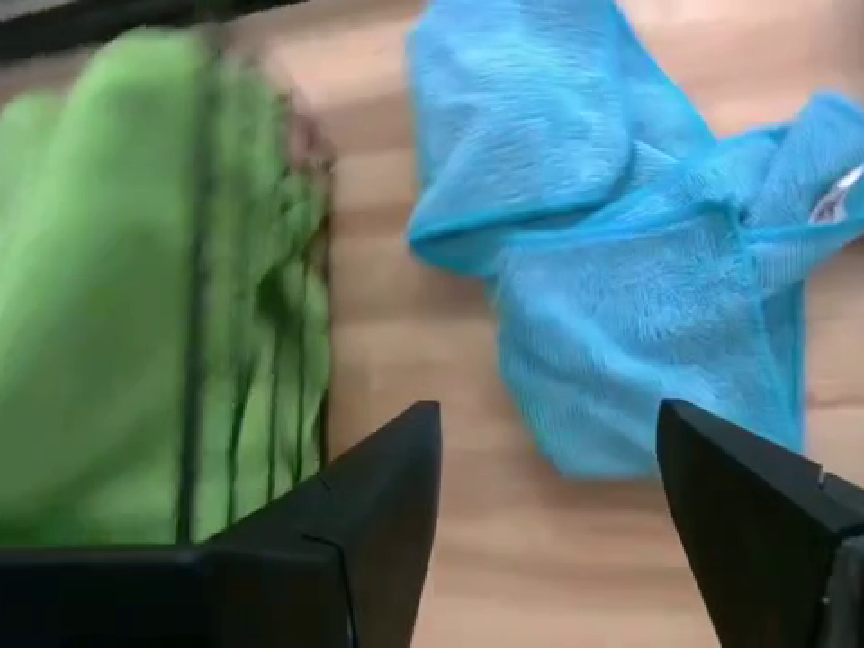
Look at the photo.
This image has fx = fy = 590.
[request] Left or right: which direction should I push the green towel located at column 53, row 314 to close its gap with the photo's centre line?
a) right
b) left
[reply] a
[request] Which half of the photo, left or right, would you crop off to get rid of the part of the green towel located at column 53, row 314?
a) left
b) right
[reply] a
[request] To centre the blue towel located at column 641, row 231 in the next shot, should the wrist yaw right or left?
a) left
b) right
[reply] b
